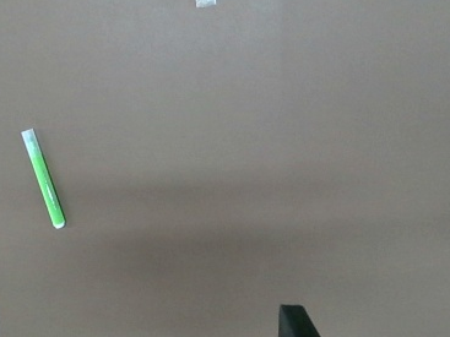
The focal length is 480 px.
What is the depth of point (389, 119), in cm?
57.3
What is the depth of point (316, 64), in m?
0.57
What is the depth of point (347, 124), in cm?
57.6
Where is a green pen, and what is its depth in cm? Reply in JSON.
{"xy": [33, 148], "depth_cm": 59.0}
